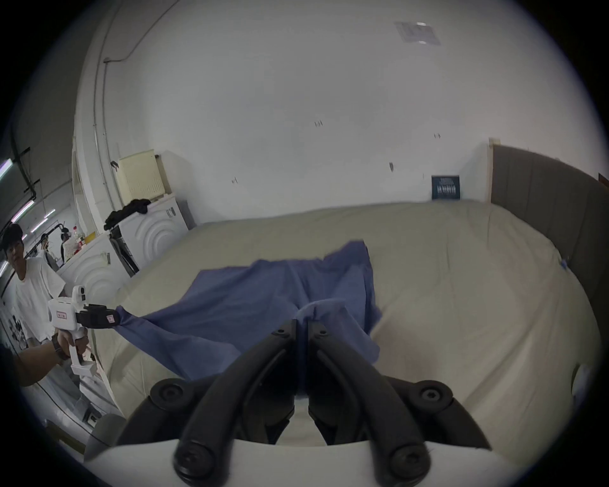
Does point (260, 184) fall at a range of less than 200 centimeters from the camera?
Yes.

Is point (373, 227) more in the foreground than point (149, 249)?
Yes.

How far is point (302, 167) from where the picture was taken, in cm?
About 95.9 centimeters.

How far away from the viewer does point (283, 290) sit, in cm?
About 42.0 centimeters.

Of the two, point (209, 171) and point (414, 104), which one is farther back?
Point (209, 171).

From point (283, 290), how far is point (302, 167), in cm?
About 76.5 centimeters.

